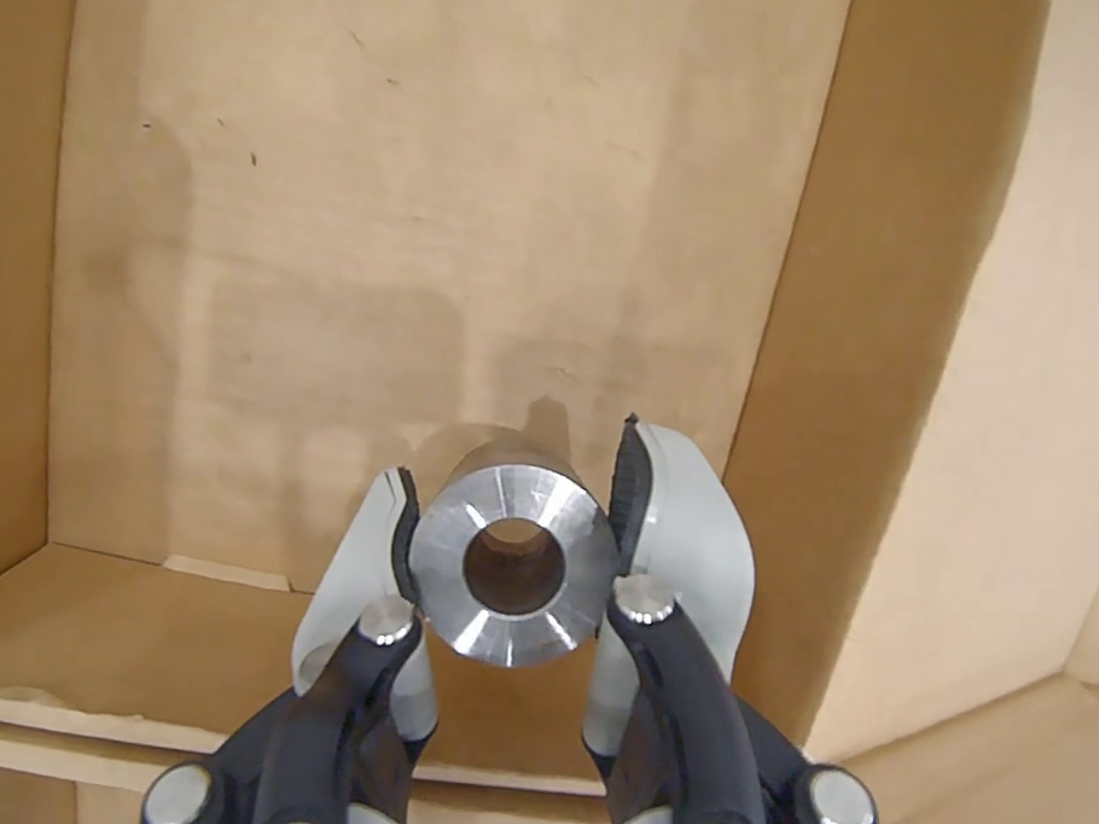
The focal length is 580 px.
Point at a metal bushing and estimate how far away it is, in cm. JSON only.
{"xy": [505, 500], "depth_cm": 10.6}
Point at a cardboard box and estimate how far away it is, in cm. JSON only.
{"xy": [385, 161], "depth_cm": 15.3}
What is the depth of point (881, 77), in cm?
13.8
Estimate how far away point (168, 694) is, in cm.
12.6
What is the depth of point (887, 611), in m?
0.13
